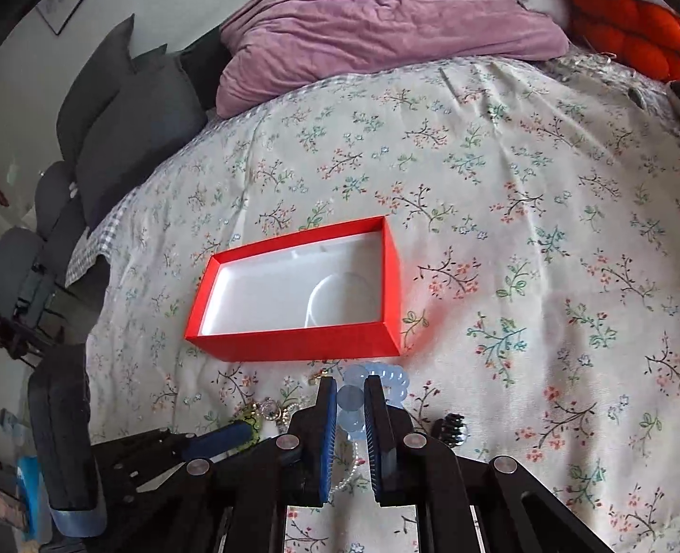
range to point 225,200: 43.3 centimetres
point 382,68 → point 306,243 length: 47.2 centimetres
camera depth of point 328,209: 32.4 centimetres
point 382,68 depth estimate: 48.4 centimetres
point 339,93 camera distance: 42.0 centimetres
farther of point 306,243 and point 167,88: Point 167,88
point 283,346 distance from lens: 21.5 centimetres
